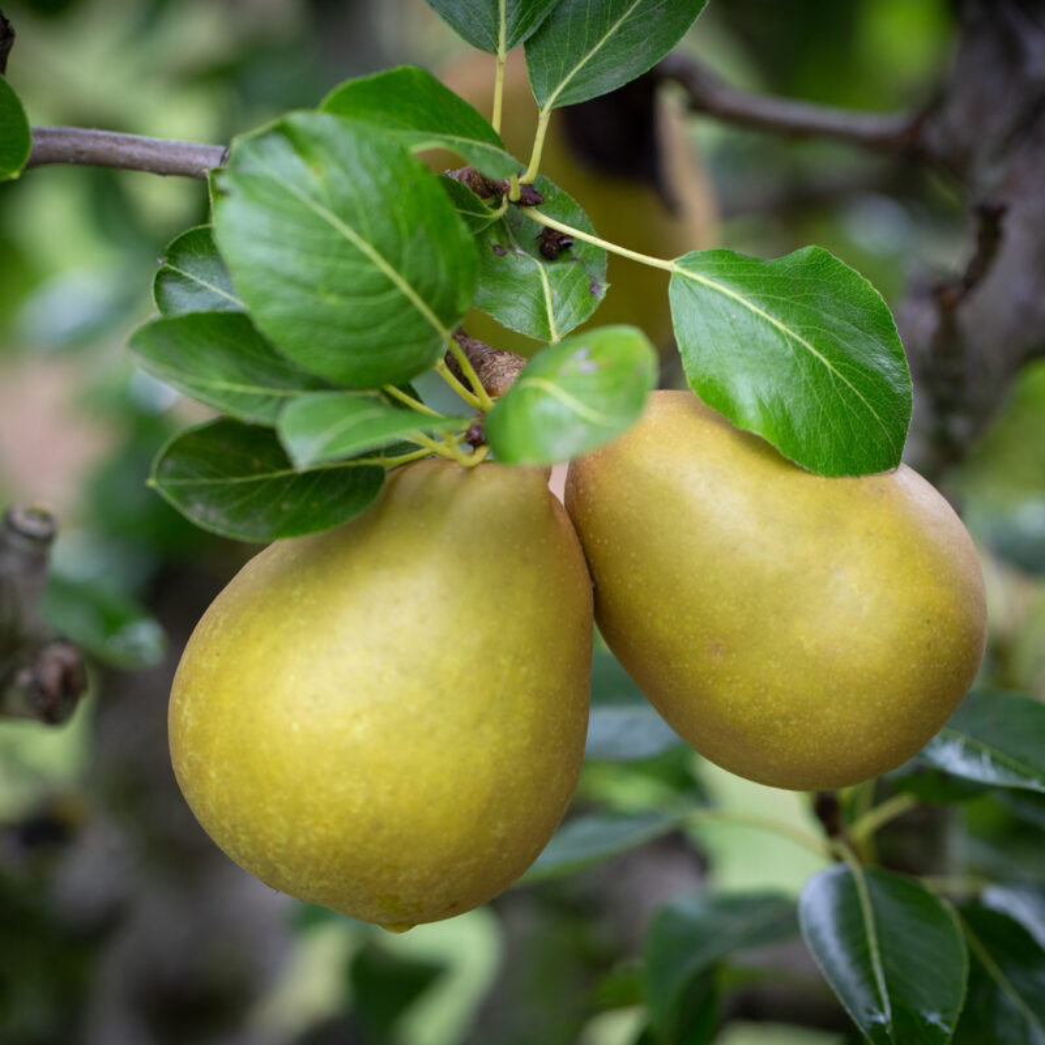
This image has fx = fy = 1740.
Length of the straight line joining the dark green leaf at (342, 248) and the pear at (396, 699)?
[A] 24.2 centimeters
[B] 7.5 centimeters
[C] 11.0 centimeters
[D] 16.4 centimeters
B
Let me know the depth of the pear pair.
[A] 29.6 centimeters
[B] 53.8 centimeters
A
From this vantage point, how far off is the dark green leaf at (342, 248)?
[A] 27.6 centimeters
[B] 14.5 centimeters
A
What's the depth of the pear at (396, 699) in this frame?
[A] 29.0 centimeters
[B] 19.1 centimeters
A
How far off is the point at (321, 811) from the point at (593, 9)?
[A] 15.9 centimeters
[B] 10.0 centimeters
A
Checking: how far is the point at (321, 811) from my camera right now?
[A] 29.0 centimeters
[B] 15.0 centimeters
A
